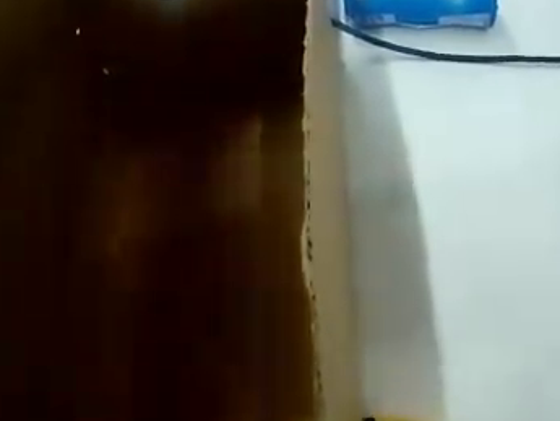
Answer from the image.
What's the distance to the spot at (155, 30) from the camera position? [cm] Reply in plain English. The camera sees the spot at (155, 30) at a depth of 16.9 centimetres.
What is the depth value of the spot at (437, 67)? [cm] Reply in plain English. The depth of the spot at (437, 67) is 17.9 centimetres.
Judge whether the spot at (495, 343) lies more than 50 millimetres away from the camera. Yes
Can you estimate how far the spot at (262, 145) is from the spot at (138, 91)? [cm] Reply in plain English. The direct distance between the spot at (138, 91) and the spot at (262, 145) works out to 10.2 centimetres.
